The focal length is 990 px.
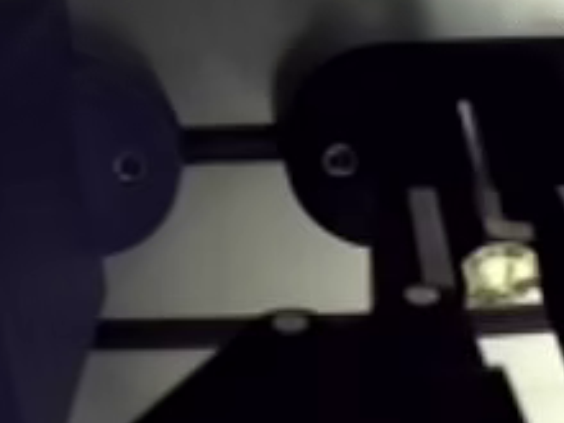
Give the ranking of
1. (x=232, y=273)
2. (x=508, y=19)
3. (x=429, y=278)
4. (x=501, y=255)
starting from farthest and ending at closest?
(x=232, y=273)
(x=508, y=19)
(x=501, y=255)
(x=429, y=278)

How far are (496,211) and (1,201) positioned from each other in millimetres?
87

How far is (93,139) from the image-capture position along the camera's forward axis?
0.21 metres

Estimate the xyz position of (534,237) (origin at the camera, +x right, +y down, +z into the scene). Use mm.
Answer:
(47, 5, 182)

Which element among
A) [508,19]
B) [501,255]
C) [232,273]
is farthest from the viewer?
[232,273]

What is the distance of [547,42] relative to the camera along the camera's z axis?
200 mm

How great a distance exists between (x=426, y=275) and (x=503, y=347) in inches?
4.07

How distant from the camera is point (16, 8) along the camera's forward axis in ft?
0.62

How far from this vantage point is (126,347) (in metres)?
0.24

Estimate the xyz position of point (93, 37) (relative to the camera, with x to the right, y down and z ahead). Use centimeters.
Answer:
(-4.0, -3.7, 20.5)

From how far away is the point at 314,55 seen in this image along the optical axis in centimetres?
20.6

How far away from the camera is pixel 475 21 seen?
0.20 m

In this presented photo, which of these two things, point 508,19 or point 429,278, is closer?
point 429,278

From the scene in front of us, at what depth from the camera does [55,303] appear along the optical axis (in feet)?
0.61

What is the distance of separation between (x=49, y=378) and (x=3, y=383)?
0.02 meters

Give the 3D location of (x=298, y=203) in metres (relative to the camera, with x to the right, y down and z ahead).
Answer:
(0.004, -0.002, 0.210)

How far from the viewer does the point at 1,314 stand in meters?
0.15

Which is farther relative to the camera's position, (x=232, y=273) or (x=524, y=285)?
(x=232, y=273)

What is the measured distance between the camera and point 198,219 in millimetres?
225

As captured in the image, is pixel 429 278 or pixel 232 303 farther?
pixel 232 303

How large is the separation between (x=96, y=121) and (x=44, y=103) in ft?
0.07

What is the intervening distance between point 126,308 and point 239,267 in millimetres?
30
